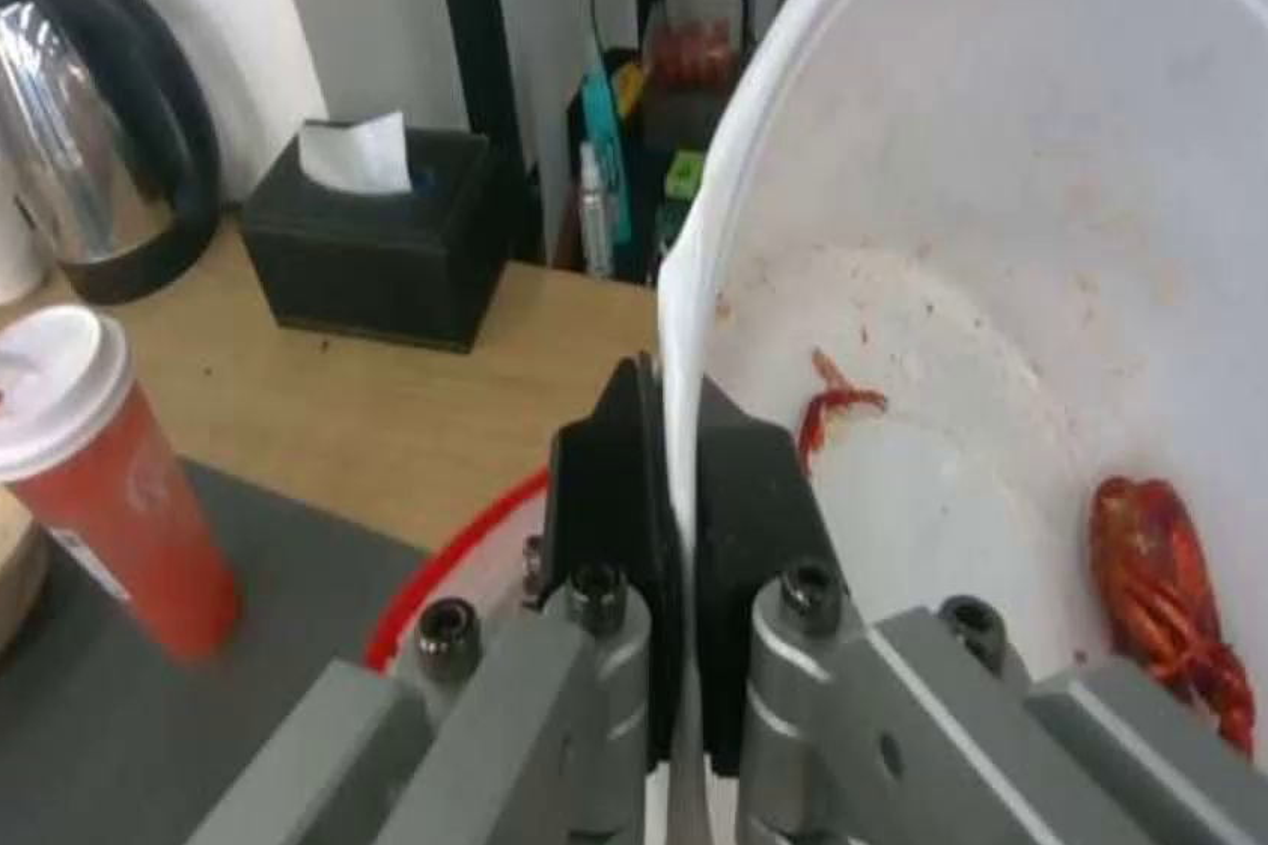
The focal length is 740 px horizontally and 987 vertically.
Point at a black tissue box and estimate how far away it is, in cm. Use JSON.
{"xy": [401, 268], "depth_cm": 60.9}
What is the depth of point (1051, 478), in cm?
20.1
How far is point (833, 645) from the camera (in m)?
0.086
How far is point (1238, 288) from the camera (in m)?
0.179
